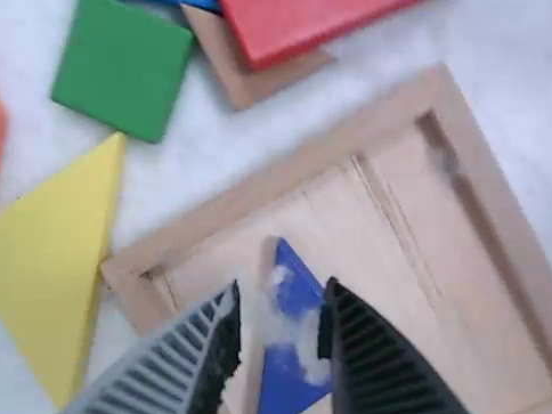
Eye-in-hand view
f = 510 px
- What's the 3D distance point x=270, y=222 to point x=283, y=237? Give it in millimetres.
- 6 mm.
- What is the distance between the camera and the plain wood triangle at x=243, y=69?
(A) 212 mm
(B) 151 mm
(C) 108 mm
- (B)
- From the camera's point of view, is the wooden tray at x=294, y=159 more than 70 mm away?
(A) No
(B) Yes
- (B)
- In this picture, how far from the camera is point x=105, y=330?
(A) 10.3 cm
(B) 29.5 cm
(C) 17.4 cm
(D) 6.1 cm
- (C)
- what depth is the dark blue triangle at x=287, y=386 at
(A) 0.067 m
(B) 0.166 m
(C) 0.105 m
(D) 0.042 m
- (B)
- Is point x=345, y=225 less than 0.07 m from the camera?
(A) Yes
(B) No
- (B)
